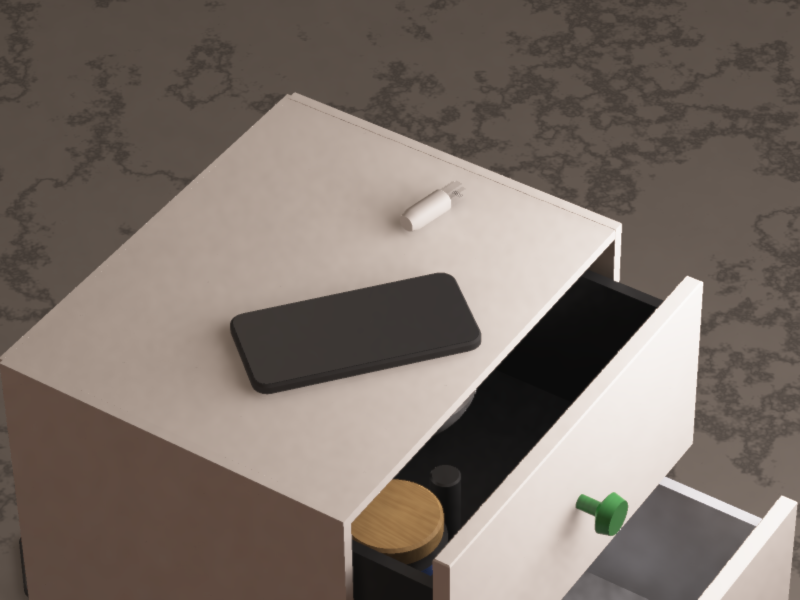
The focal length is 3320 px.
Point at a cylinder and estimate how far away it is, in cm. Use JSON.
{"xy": [448, 495], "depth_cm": 210.9}
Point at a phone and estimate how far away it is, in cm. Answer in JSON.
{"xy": [354, 333], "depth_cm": 204.6}
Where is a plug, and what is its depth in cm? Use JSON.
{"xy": [432, 206], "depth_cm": 212.9}
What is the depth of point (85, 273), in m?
3.055
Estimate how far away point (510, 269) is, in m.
2.102
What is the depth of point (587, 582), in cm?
231.7
